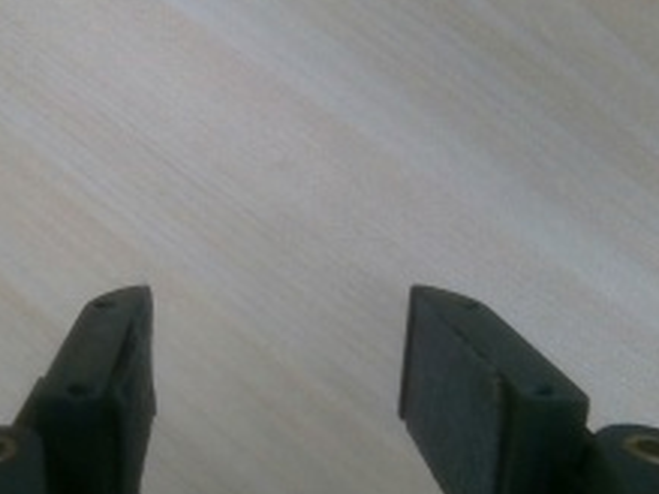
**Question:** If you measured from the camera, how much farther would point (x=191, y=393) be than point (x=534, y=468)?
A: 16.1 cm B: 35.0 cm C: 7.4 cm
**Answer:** C

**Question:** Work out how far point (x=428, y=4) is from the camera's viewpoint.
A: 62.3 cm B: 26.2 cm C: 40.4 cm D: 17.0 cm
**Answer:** D

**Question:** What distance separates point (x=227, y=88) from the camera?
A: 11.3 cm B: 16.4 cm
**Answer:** B

